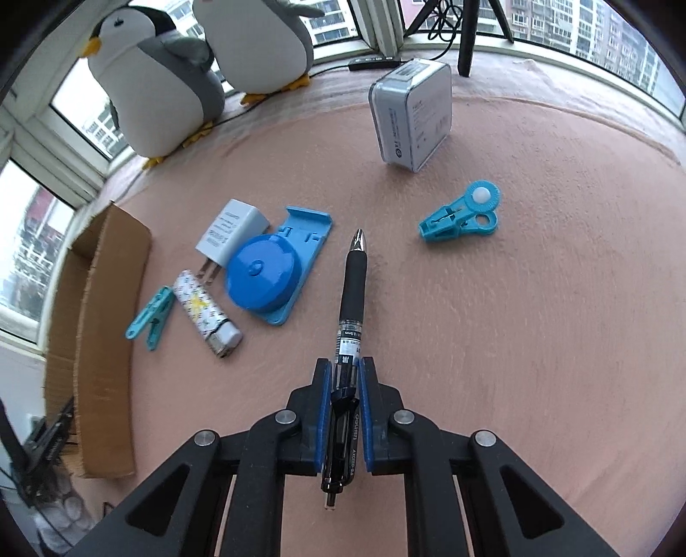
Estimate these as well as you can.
1. Is the white charger plug located at (234, 234) more than 30 centimetres from where the picture was taken?
no
2. Checking: how far is the blue clip located at (467, 214) from my camera right now, in centimeters? Just the number.
12.7
3. Which is the far one, the black pen located at (354, 283) or the teal clip located at (150, 317)?
teal clip
